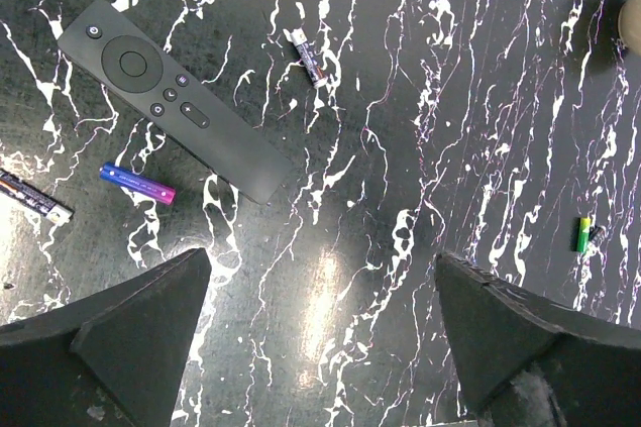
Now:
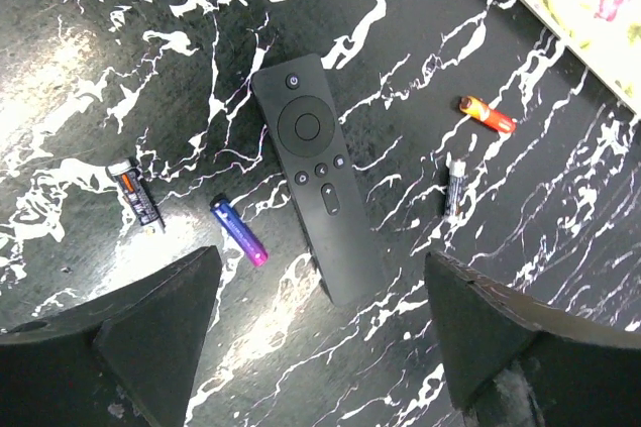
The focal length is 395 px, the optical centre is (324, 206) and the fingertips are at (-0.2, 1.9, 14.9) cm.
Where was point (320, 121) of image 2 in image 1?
[141, 54]
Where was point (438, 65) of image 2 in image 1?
out of view
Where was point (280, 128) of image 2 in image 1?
[110, 76]
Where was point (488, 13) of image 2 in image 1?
out of view
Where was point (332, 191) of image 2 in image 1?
[192, 107]
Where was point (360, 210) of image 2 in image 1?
[232, 114]
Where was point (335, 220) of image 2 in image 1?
[211, 131]
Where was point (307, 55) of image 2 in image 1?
[92, 3]
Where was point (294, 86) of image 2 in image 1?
[97, 34]
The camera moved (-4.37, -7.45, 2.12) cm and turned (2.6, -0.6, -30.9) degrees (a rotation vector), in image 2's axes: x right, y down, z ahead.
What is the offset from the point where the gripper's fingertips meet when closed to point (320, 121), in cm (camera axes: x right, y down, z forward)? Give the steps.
Same point in image 1: (141, 54)
Lens distortion: small
With the camera's turn undone = (141, 54) rotated by (-2.6, 0.6, 30.9) degrees = (246, 5)
Shift in y = 5 − 121 = -116 px
Pixels from centre = 5 − 206 = -201 px
Depth = (focal length × move down − pixels from centre × move ahead) ÷ shift = (395 × (-7.45) − (-201) × 2.12) ÷ (-116) = (-2942.75 − (-426.12)) ÷ (-116) = -2516.63 ÷ (-116) = 21.7 cm
Right of the camera = (x − centre x) × depth ÷ focal length = (320 − 324) × 21.7 ÷ 395 = -0.2 cm
Down from the camera = (y − centre y) × depth ÷ focal length = (121 − 206) × 21.7 ÷ 395 = -4.7 cm
Offset = (right, down, depth) − fingertips = (-0.2, -4.7, 21.7) − (-0.2, 1.9, 14.9) = (0.0, -6.6, 6.8) cm
Between the fingers? no
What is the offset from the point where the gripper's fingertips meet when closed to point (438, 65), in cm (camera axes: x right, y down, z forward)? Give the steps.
Same point in image 1: out of view, so can't triangulate
Depth by eye ≈ 24.3 cm
Right of the camera ≈ 7.1 cm
Down from the camera ≈ -8.8 cm
Offset = (right, down, depth) − fingertips = (7.1, -8.8, 24.3) − (-0.2, 1.9, 14.9) = (7.3, -10.7, 9.4) cm
Between the fingers? no
